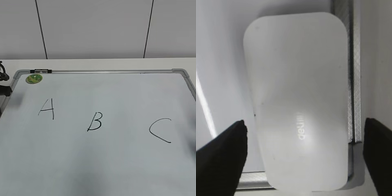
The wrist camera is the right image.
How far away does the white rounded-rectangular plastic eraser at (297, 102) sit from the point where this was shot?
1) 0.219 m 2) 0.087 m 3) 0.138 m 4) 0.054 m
3) 0.138 m
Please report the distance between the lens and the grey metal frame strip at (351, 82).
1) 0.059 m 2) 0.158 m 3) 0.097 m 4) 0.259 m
2) 0.158 m
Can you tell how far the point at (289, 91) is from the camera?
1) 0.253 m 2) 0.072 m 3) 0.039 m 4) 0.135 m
4) 0.135 m
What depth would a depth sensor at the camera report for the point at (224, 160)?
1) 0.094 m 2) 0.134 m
1) 0.094 m
